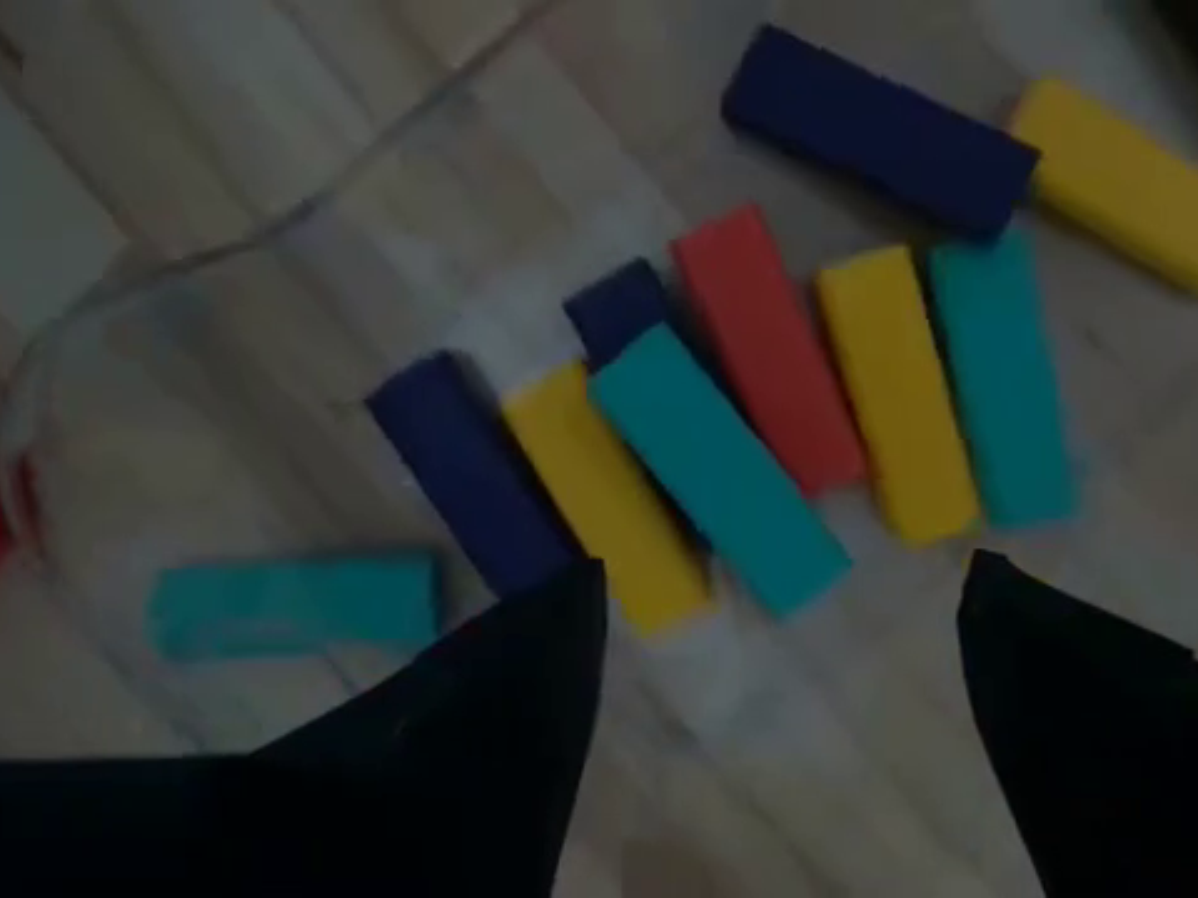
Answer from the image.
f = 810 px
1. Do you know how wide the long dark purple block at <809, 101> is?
About 2.2 centimeters.
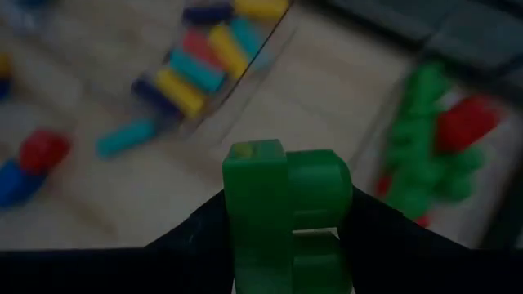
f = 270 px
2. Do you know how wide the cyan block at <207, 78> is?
About 2.6 centimeters.
